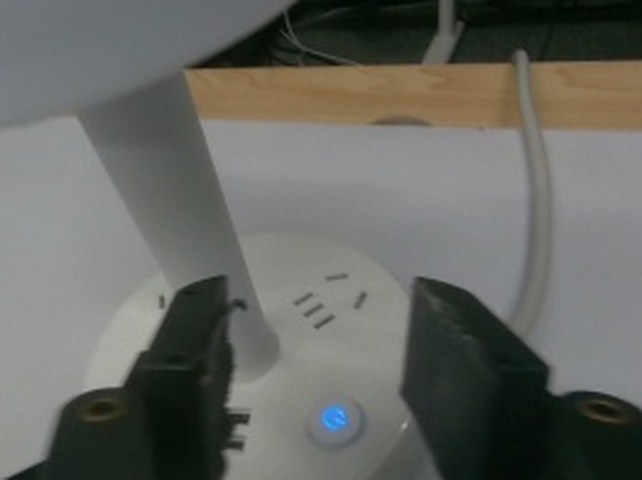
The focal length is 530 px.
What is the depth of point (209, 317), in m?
0.086
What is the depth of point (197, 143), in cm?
11.4
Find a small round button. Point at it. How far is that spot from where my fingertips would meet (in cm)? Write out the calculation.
Where the fingertips would meet: pixel (308, 324), depth ~ 11.2 cm
Small round button: pixel (336, 417), depth ~ 15.2 cm
Forward = object depth - fingertip depth = 15.2 - 11.2 = 4.0 cm
Right of the fingertips ~ 1.1 cm
Down from the fingertips ~ 2.9 cm
Straight-line distance = sqrt(forward**2 + right**2 + down**2) = sqrt(4.0**2 + 1.1**2 + 2.9**2) = 5.1 cm
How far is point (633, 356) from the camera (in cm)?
17.5
